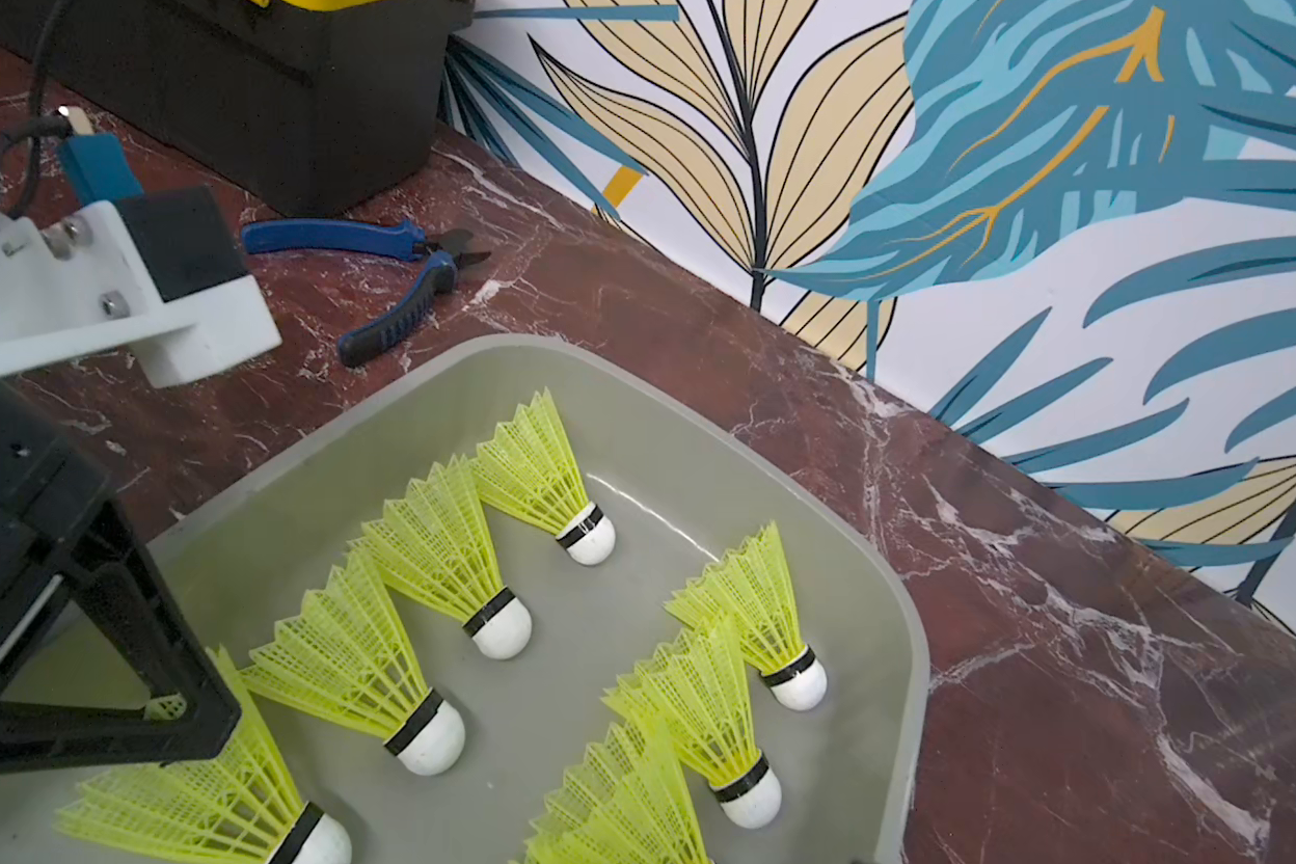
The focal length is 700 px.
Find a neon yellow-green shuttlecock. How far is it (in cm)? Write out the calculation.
Location: (335, 665)
Endpoints: (300, 611), (452, 763)
Span in the image = √((452 − 300)² + (763 − 611)²) = 215 px
Actual span ≈ 7.6 cm
Distance from the camera = focal length × actual span ÷ span in the image = 700 × 7.6 ÷ 215 = 24.7 cm
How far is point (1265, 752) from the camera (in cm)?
42.7
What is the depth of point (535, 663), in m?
0.32
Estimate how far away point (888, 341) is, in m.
0.57
